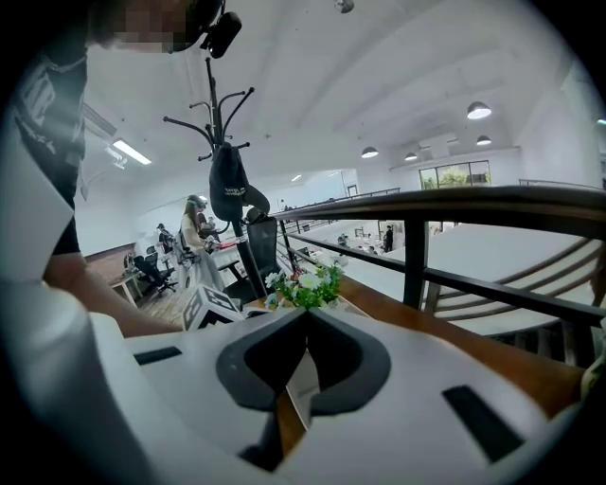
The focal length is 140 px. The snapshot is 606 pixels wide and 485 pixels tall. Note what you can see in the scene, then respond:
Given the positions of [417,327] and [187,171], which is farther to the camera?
[187,171]

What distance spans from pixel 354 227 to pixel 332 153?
2.45 m

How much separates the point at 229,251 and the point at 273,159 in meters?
3.01

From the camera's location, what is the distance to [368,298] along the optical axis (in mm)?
383

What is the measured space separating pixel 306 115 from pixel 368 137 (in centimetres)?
233.2

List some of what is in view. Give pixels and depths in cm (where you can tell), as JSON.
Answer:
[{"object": "flowers", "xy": [306, 289]}, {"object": "coat rack", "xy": [222, 141], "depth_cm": 43.4}]

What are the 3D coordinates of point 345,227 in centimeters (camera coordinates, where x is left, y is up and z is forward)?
(-119.7, 33.6, 432.4)

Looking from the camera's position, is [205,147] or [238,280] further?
[205,147]

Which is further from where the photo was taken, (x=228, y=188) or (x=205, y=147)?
(x=205, y=147)

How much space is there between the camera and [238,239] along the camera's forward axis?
524 mm

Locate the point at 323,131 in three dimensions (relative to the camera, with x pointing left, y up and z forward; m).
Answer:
(-0.504, 3.204, 3.661)

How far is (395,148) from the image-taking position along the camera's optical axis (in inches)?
169.08

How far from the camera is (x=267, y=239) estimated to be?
4.409 feet

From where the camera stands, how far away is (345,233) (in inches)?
170.48

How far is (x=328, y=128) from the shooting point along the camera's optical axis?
3.60 meters

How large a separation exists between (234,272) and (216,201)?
1.22 m

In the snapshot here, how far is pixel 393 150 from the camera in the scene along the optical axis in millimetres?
4345

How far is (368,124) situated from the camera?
11.361 feet
